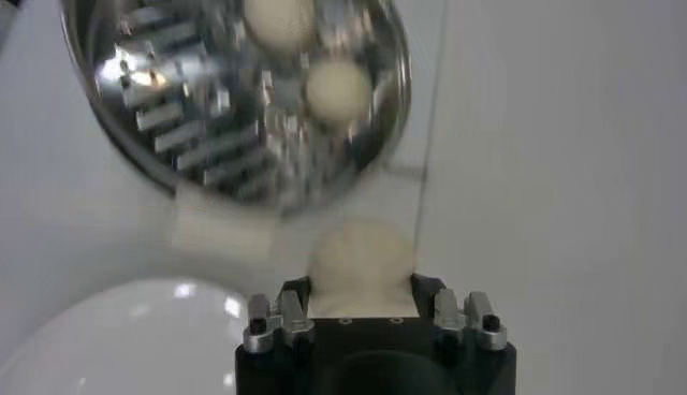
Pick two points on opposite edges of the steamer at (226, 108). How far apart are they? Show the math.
True size ≈ 28.7 cm
Endpoints: (92, 108), (410, 108)
Size in the image = 410 - 92 = 318 px
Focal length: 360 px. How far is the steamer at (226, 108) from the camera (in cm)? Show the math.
Distance = focal length × true size / size in the image = 360 × 28.7 / 318 = 32.5 cm
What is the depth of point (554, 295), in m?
0.71
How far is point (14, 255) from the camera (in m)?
0.38
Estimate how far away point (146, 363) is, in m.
0.41
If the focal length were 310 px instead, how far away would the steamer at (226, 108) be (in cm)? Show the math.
Distance = focal length × true size / size in the image = 310 × 28.7 / 318 = 28.0 cm
